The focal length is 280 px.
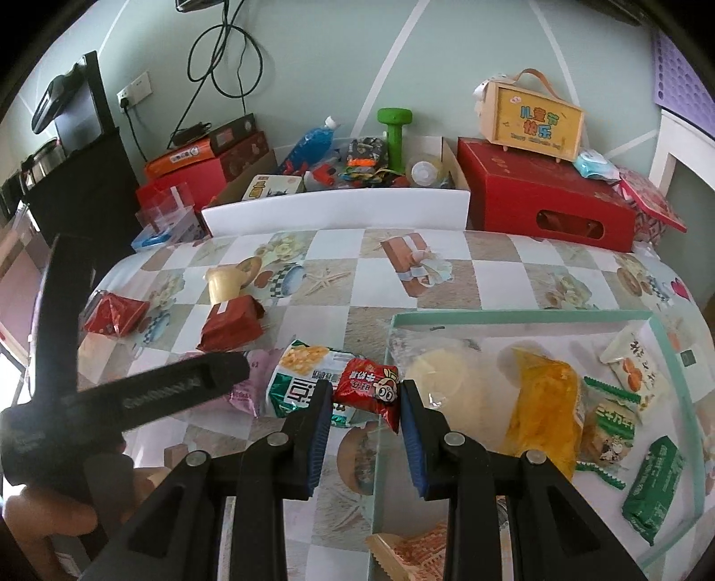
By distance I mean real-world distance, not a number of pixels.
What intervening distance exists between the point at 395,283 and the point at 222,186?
424mm

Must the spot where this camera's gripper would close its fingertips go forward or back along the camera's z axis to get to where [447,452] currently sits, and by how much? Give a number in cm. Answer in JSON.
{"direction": "back", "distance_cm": 5.8}

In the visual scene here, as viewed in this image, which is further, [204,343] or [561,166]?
[561,166]

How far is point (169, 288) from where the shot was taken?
0.306 meters

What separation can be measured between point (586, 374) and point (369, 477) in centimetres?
19.6

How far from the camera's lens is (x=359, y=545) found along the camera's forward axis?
0.420ft

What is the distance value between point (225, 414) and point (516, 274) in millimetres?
309

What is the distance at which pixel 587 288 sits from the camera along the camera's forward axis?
0.770ft

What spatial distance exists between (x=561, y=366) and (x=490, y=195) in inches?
11.72

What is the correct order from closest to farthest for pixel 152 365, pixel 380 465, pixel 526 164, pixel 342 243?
pixel 380 465 < pixel 152 365 < pixel 342 243 < pixel 526 164

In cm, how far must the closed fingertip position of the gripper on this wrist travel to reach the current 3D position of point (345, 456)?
7.3

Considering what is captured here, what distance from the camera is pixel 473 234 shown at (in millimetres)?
309

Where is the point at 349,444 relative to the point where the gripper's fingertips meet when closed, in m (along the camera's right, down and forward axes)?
(-0.010, 0.053, 0.045)

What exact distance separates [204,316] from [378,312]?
7.35 inches

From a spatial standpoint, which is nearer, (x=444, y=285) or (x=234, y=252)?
(x=444, y=285)

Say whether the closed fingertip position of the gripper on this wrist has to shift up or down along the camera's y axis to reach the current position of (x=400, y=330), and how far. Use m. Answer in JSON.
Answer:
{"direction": "up", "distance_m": 0.025}

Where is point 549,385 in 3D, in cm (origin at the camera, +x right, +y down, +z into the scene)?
(11.8, 4.5, 14.0)

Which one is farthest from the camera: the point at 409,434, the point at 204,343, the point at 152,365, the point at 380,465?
the point at 152,365

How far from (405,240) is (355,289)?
9.3 cm

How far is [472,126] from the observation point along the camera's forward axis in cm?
46.6

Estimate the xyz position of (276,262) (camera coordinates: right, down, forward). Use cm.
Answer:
(-10.0, -6.2, 30.7)

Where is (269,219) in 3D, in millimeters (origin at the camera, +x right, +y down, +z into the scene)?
(-136, -140, 369)

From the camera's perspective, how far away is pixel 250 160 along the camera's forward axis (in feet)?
1.678

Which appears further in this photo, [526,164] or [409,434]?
[526,164]

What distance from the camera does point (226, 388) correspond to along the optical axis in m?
0.106

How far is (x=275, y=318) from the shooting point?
0.254 m

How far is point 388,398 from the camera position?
0.109 metres
